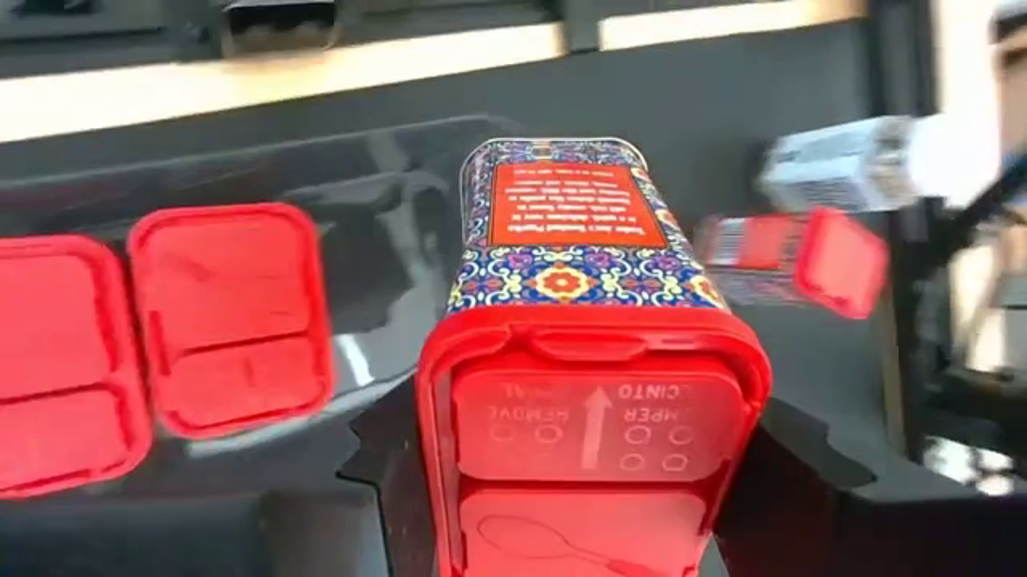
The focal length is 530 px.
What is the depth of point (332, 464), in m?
0.07
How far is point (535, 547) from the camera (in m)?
0.08
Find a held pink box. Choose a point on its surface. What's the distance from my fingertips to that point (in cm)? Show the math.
Where the fingertips would meet: pixel (566, 380), depth ~ 10.9 cm
Held pink box: pixel (565, 241), depth ~ 8.1 cm
Ahead = object depth - fingertip depth = 8.1 - 10.9 = -2.8 cm
Right of the fingertips ~ -0.3 cm
Down from the fingertips ~ -2.6 cm
Distance = sqrt(ahead**2 + right**2 + down**2) = sqrt((-2.8)**2 + (-0.3)**2 + (-2.6)**2) = 3.8 cm
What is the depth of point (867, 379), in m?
0.44
